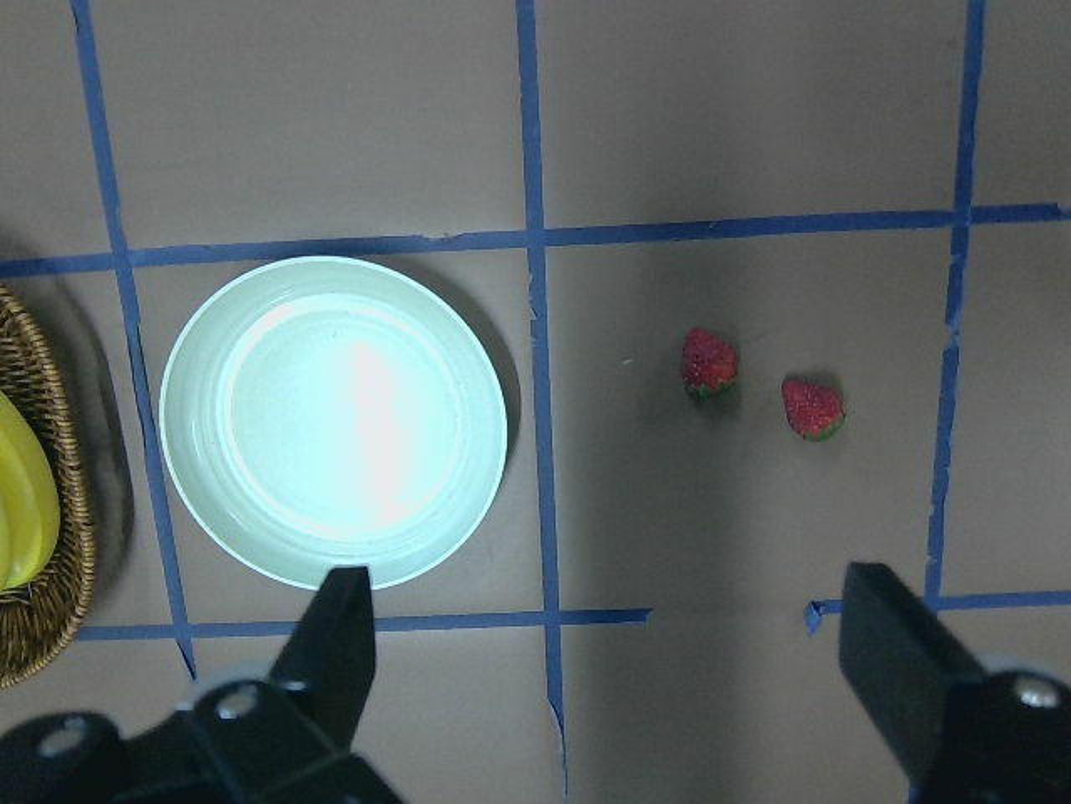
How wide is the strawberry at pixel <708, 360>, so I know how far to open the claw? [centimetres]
3.0 centimetres

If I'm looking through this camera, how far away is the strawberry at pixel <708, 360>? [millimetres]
431 millimetres

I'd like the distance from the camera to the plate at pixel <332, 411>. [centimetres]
45.9 centimetres

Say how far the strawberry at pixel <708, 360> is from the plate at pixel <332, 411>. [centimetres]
21.9 centimetres

